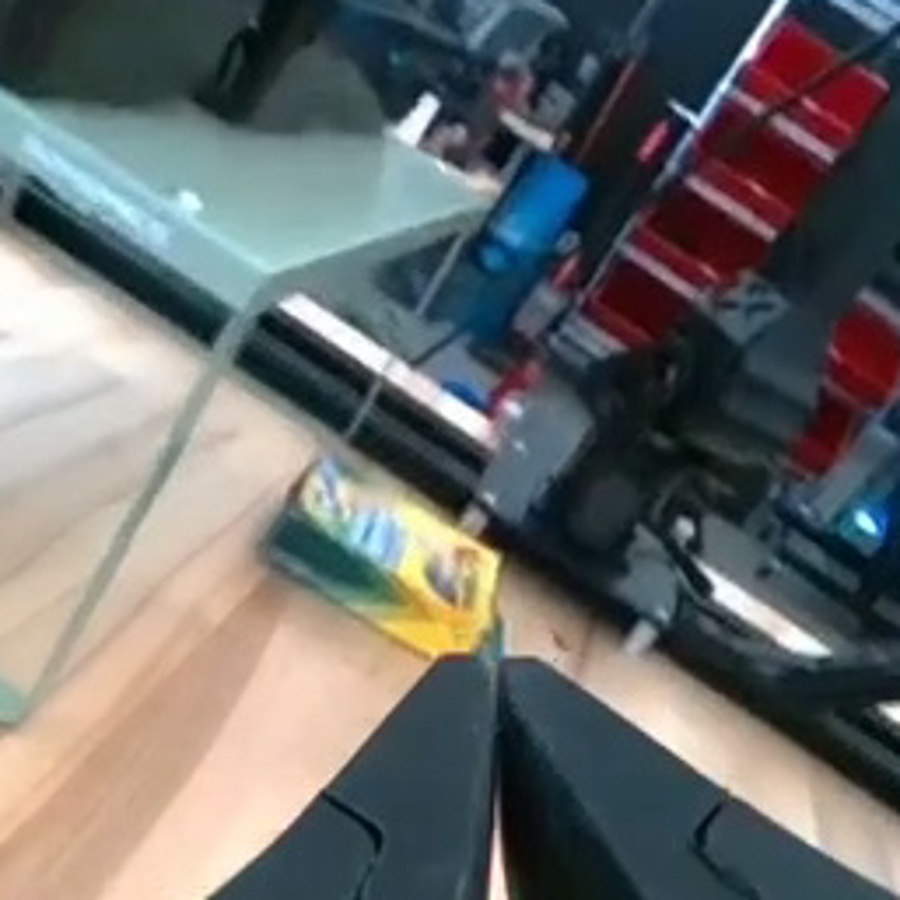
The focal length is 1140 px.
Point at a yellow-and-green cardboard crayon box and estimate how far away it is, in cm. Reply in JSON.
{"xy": [365, 544], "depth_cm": 47.5}
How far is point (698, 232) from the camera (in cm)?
378.4
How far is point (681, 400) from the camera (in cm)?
56.4
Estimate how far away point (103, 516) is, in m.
0.432
